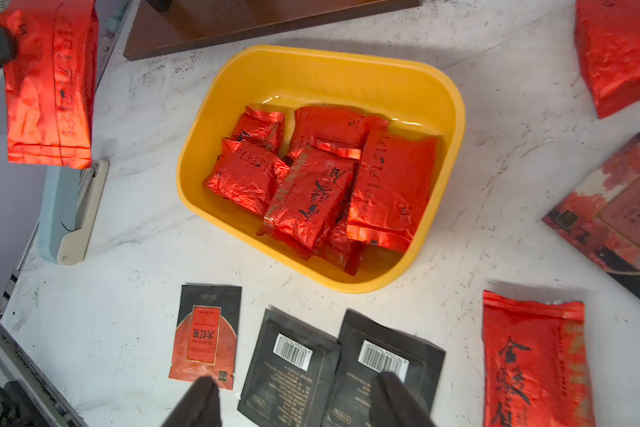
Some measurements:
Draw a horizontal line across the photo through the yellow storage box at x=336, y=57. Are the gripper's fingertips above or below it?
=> Below.
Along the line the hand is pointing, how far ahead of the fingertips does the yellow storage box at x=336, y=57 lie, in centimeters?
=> Approximately 23.1 cm.
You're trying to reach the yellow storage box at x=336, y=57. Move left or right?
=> Right.
